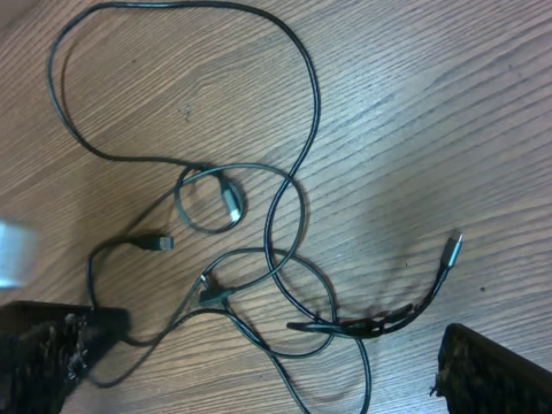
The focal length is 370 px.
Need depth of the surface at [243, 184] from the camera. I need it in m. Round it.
0.35 metres
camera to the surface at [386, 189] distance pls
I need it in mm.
319 millimetres
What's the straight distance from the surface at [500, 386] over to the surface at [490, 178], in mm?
262 millimetres
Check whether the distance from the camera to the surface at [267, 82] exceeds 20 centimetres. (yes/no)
Yes
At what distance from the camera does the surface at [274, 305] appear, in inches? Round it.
14 inches
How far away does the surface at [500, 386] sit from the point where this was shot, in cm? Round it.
7 centimetres
